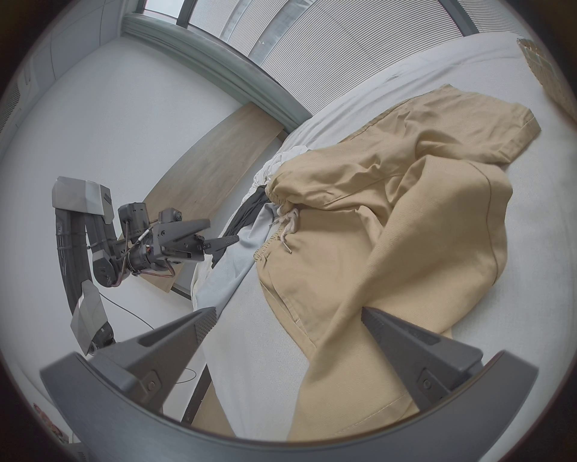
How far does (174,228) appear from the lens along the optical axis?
175 mm

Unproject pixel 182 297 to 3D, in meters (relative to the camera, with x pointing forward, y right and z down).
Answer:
(0.803, -0.654, 0.406)

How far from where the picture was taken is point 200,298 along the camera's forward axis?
1.184 ft

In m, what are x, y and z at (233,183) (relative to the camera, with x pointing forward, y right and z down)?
(0.943, -0.347, -0.312)

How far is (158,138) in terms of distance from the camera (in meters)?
0.740

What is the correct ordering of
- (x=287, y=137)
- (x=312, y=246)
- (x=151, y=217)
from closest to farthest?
(x=312, y=246) → (x=151, y=217) → (x=287, y=137)

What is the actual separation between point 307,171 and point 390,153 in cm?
11.7

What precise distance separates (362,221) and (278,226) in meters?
0.232

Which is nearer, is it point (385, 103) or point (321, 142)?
point (385, 103)

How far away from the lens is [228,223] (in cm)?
77.0

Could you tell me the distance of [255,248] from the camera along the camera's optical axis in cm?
36.1

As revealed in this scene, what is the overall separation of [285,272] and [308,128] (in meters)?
0.837

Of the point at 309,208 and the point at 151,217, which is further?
the point at 151,217

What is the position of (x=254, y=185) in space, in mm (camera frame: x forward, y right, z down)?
(594, -134, -181)

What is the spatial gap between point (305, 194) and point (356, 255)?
0.341ft

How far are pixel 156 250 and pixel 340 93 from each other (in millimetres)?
1355

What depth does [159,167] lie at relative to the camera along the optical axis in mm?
740

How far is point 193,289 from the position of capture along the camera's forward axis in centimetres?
65.8

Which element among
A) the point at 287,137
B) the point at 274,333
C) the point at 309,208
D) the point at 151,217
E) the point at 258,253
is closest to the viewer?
the point at 274,333

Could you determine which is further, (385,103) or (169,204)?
(169,204)

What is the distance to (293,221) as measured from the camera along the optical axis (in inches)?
10.52

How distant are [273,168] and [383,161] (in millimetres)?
426

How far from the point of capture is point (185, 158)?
31.50 inches
